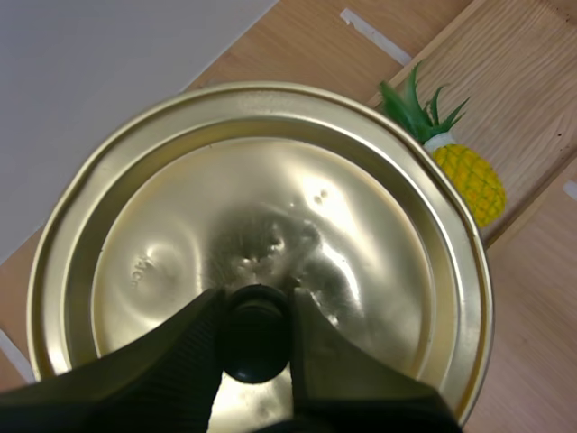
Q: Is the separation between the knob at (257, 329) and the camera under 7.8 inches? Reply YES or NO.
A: YES
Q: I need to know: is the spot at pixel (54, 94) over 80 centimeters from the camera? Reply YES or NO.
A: NO
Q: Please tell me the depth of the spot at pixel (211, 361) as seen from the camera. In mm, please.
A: 108 millimeters
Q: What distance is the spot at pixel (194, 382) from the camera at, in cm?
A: 9.3 centimeters
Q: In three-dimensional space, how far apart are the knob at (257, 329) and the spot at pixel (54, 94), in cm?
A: 37.7 centimeters
